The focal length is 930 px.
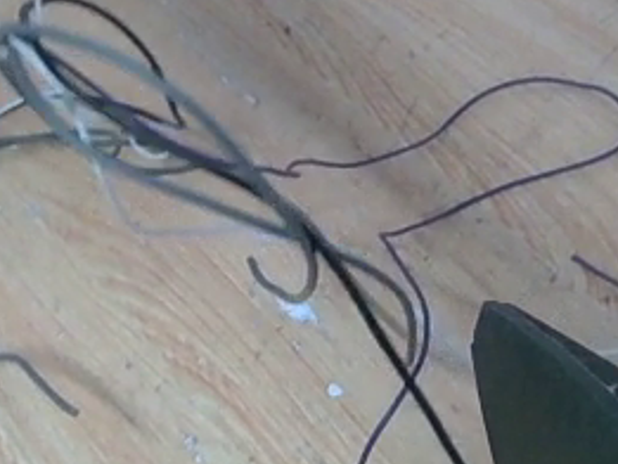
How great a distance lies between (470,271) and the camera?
0.353m

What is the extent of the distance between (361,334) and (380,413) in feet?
0.101

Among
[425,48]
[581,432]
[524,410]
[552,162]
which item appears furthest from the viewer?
[425,48]

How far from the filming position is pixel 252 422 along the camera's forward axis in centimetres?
33.4

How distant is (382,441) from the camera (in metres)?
0.324

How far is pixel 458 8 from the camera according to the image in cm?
41.9

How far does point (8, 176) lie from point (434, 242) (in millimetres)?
189

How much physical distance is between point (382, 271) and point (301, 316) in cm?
3.5

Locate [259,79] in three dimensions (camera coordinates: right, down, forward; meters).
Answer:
(-0.023, -0.068, 0.414)

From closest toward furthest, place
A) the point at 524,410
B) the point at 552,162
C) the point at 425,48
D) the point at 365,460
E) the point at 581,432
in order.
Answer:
1. the point at 581,432
2. the point at 524,410
3. the point at 365,460
4. the point at 552,162
5. the point at 425,48

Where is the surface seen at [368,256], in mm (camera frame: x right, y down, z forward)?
(22, 9, 361)

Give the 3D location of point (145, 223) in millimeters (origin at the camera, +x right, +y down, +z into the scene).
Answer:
(-68, -4, 383)

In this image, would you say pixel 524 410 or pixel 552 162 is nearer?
pixel 524 410

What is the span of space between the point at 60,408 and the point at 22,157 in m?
0.124

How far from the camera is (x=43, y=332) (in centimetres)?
36.4

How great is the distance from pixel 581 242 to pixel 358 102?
0.363ft

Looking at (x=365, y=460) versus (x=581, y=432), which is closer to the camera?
(x=581, y=432)

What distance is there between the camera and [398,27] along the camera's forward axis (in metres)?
0.418

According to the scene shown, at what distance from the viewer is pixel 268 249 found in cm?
36.9

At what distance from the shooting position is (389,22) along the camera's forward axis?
42.1 centimetres

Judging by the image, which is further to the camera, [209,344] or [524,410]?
[209,344]

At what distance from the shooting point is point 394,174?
379 mm

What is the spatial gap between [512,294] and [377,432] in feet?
0.234
